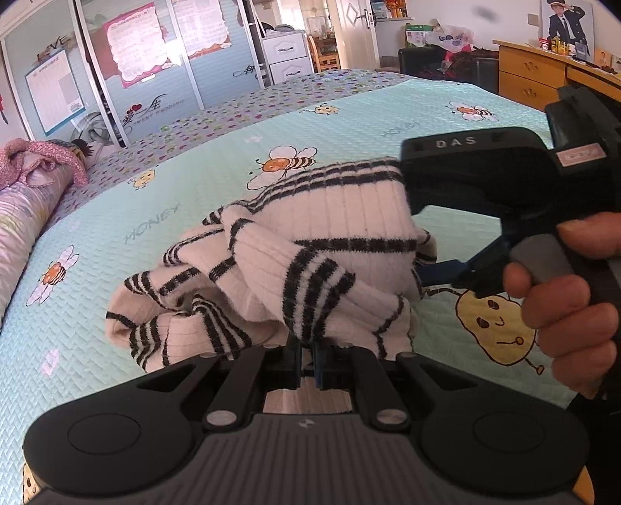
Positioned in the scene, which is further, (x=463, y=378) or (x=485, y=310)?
(x=485, y=310)

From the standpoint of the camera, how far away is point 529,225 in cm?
13.0

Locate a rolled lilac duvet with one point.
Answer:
(24, 217)

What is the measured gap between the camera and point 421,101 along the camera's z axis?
0.746m

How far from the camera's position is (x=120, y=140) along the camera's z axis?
1.841 metres

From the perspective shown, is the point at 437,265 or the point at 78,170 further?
the point at 78,170

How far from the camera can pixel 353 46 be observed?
244.1 cm

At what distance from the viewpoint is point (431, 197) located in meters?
0.148

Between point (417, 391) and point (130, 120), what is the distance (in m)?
2.528

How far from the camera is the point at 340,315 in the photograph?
12.6 centimetres

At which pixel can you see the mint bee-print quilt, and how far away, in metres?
(155, 232), 0.480 metres

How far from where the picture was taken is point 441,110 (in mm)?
668

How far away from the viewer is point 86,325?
1.113ft

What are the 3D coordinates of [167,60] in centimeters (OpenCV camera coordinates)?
(-107.8, -158.5, 164.6)

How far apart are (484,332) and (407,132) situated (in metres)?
0.510

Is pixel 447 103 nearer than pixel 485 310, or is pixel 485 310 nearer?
pixel 485 310

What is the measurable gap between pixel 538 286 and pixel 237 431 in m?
0.156

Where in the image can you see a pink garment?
[39, 159]

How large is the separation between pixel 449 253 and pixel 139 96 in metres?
2.419

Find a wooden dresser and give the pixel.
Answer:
[536, 78]

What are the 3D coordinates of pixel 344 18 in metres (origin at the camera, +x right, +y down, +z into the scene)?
(0.407, -2.636, 2.260)
